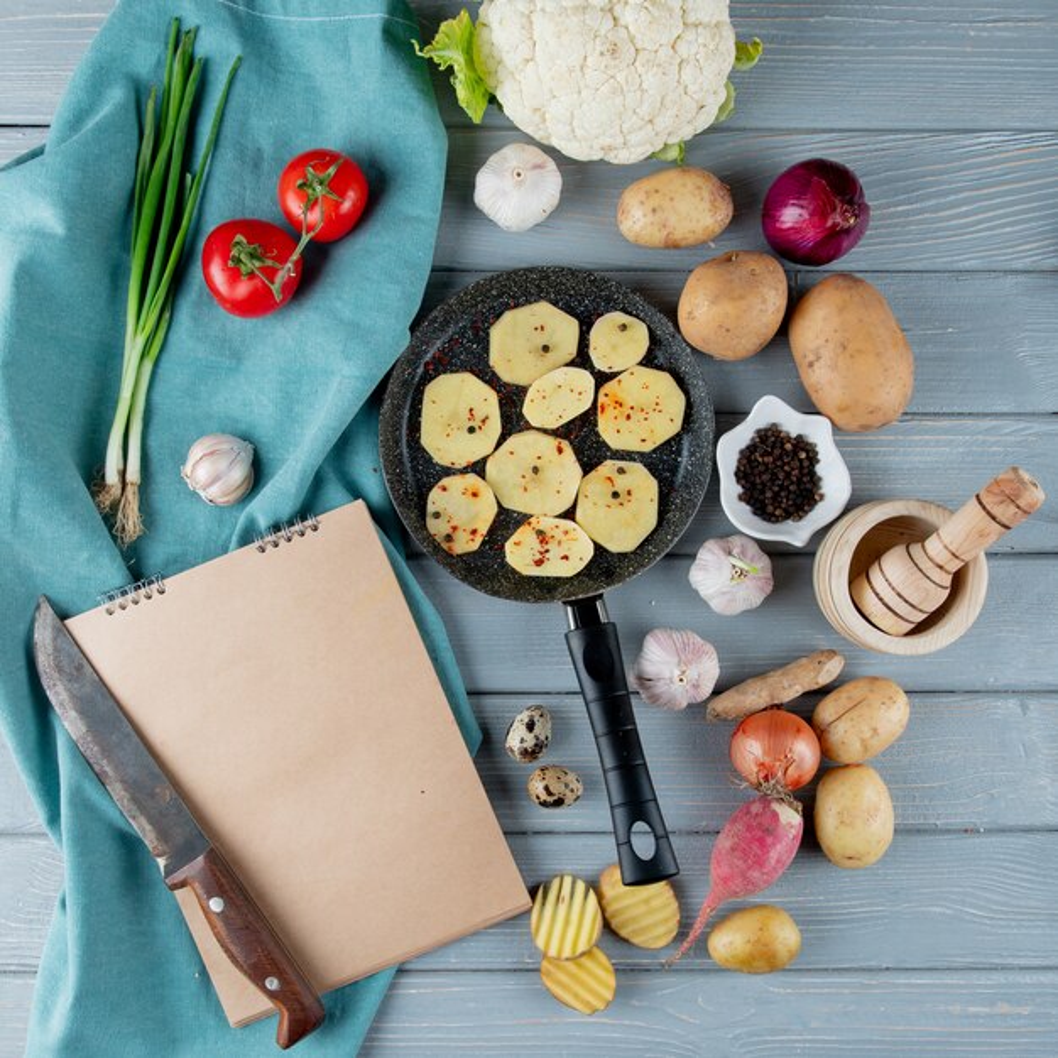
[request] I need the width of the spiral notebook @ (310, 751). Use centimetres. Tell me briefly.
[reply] Roughly 18 centimetres.
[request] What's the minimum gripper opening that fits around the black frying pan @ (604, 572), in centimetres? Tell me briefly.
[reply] About 20 centimetres.
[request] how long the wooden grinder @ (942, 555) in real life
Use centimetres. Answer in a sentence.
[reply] I make the wooden grinder @ (942, 555) about 13 centimetres.
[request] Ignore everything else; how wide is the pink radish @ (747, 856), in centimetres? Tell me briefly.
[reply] Somewhere near 5 centimetres.
